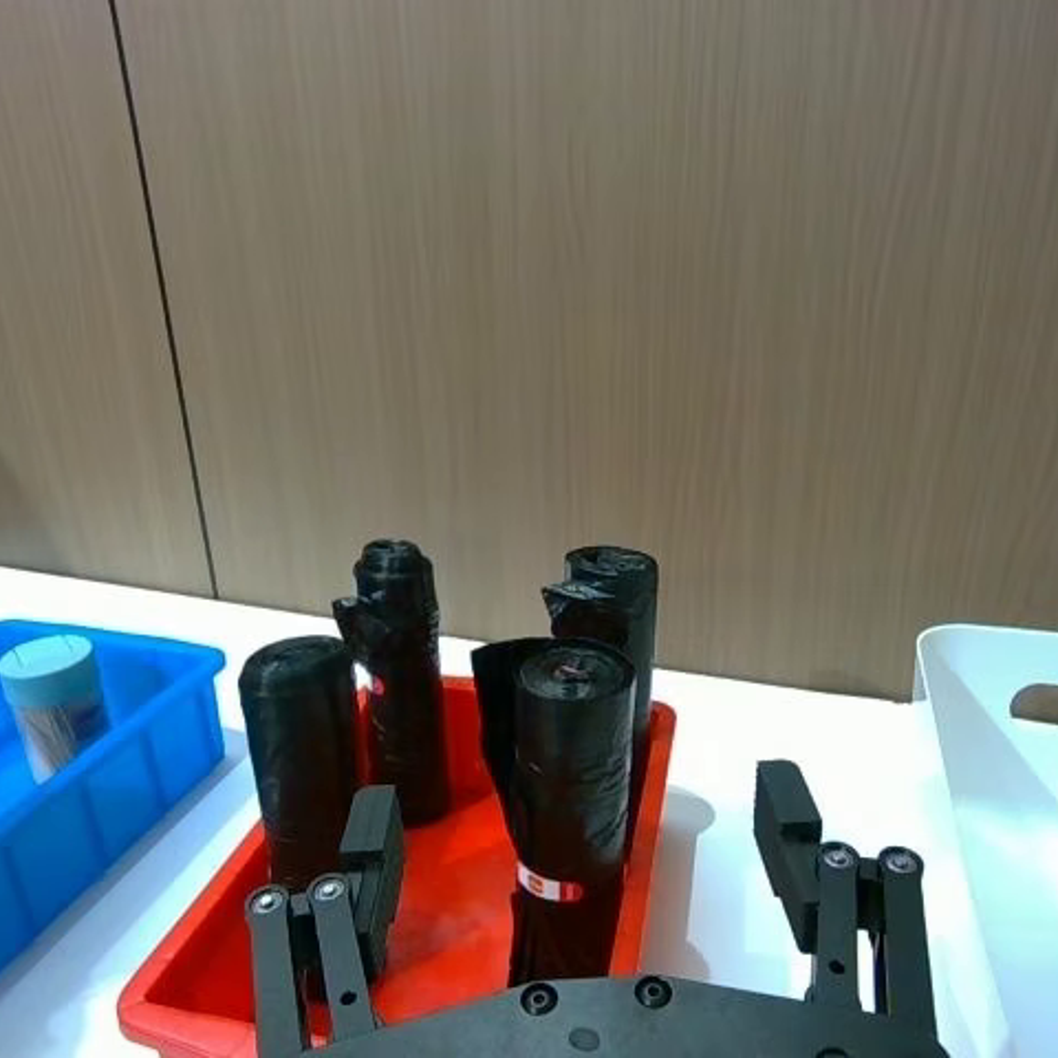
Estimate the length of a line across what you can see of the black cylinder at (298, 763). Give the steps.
True size ≈ 3.9 cm
Edges: (254, 768), (355, 757)
Apparent size = √((355 − 254)² + (768 − 757)²) = 102 px
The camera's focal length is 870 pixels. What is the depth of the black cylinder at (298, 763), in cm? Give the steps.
Distance = focal length × true size / apparent size = 870 × 3.9 / 102 = 33.3 cm
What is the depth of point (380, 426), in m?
0.656
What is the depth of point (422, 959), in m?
0.402
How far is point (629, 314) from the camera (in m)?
0.569
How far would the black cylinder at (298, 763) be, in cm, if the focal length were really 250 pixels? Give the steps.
Distance = focal length × true size / apparent size = 250 × 3.9 / 102 = 9.6 cm
